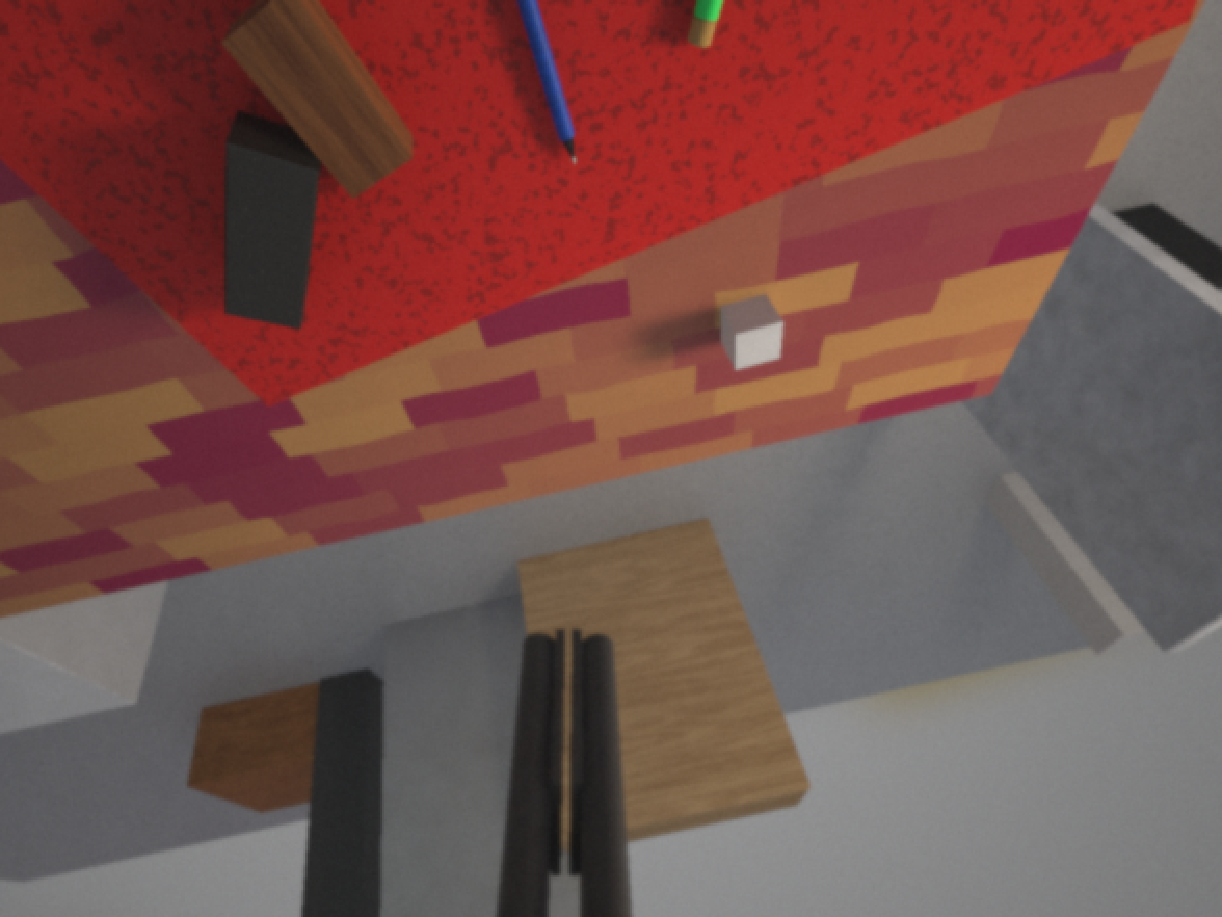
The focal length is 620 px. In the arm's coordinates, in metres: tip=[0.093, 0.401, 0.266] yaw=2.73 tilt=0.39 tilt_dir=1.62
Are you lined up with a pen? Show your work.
Pen: at (547, 73)
Going straight down, the gripper lands at: (463, 78)
Error right in the image ≈ 0.038 m
Error up in the image ≈ 0.002 m
Image right, in the arm's axes = (cos(yaw), sin(yaw)) = (cos(2.73), sin(2.73)) = (-0.916, 0.400)
Image up, in the arm's axes = (-sin(yaw), cos(yaw)) = (-0.400, -0.916)
Move = error right × image right + error up × image up = 0.038 × (-0.916, 0.400) + 0.002 × (-0.400, -0.916) = (-0.036, 0.013) m
New position = tip + move = (0.093, 0.401) + (-0.036, 0.013) = (0.057, 0.414) m
Distance to move = √((-0.036)² + 0.013²) = 0.038 m
Lined up (within 0.02 m)? 0.038 ≥ 0.02, so no
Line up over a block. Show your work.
Block: at (321, 90)
Going straight down, the gripper lands at: (463, 78)
Error right in the image ≈ -0.060 m
Error up in the image ≈ 0.007 m
Image right, in the arm's axes = (cos(yaw), sin(yaw)) = (cos(2.73), sin(2.73)) = (-0.916, 0.400)
Image up, in the arm's axes = (-sin(yaw), cos(yaw)) = (-0.400, -0.916)
Move = error right × image right + error up × image up = -0.060 × (-0.916, 0.400) + 0.007 × (-0.400, -0.916) = (0.052, -0.030) m
New position = tip + move = (0.093, 0.401) + (0.052, -0.030) = (0.145, 0.371) m
Distance to move = √(0.052² + (-0.030)²) = 0.060 m
Lined up before moving (within 0.02 m)? 0.060 ≥ 0.02, so no
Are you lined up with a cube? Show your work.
Cube: at (751, 331)
Going straight down, the gripper lands at: (463, 78)
Error right in the image ≈ 0.163 m
Error up in the image ≈ -0.138 m
Image right, in the arm's axes = (cos(yaw), sin(yaw)) = (cos(2.73), sin(2.73)) = (-0.916, 0.400)
Image up, in the arm's axes = (-sin(yaw), cos(yaw)) = (-0.400, -0.916)
Move = error right × image right + error up × image up = 0.163 × (-0.916, 0.400) + (-0.138) × (-0.400, -0.916) = (-0.094, 0.192) m
New position = tip + move = (0.093, 0.401) + (-0.094, 0.192) = (-0.001, 0.593) m
Distance to move = √((-0.094)² + 0.192²) = 0.214 m
Lined up (within 0.02 m)? 0.214 ≥ 0.02, so no
